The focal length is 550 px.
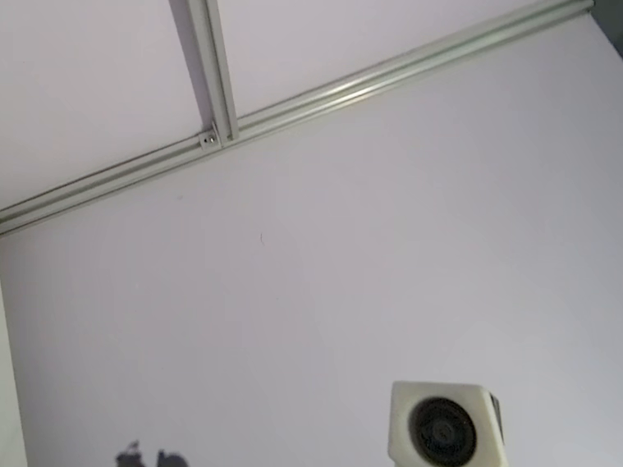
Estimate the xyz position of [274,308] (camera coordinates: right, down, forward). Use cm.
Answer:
(-6.0, 9.6, 80.7)

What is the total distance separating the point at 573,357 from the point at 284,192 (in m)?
0.40

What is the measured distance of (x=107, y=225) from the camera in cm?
81.8

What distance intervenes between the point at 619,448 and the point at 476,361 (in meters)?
0.17

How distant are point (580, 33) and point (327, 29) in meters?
0.42

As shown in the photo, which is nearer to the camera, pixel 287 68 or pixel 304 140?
pixel 287 68

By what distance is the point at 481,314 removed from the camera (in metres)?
0.82

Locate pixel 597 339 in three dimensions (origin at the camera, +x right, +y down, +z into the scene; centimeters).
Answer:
(33.3, 11.5, 82.7)

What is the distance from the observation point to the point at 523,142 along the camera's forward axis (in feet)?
2.90

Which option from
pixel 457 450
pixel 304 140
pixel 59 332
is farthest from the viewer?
pixel 304 140

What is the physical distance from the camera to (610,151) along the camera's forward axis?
88.8cm

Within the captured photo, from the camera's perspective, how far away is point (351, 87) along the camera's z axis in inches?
34.15

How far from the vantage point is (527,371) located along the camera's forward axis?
0.81m

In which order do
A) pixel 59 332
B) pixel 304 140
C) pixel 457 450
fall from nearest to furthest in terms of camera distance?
pixel 457 450 → pixel 59 332 → pixel 304 140

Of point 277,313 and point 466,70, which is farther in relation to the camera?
point 466,70

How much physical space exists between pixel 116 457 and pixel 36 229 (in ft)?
1.12

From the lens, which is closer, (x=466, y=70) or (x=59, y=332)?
(x=59, y=332)

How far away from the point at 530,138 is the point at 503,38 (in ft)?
0.47

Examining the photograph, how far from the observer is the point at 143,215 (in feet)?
2.71

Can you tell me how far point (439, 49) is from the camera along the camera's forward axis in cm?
88.3

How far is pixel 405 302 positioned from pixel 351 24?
13.93 inches

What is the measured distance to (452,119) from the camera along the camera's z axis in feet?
2.91

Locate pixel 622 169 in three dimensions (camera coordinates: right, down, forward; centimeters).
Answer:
(39.5, -8.8, 88.2)
